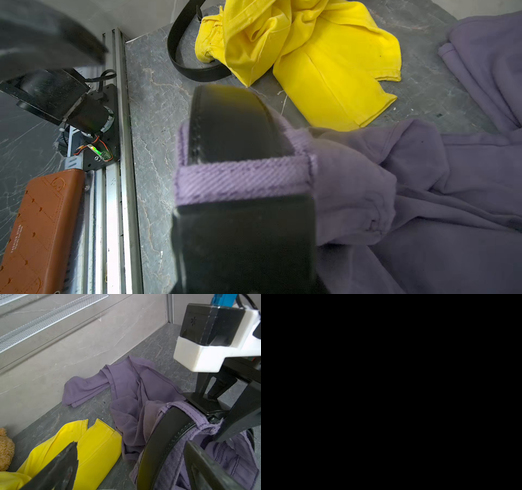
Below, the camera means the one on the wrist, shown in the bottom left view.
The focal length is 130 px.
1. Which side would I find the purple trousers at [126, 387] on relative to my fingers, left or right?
left
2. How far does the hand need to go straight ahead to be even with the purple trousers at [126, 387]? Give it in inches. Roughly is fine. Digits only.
15
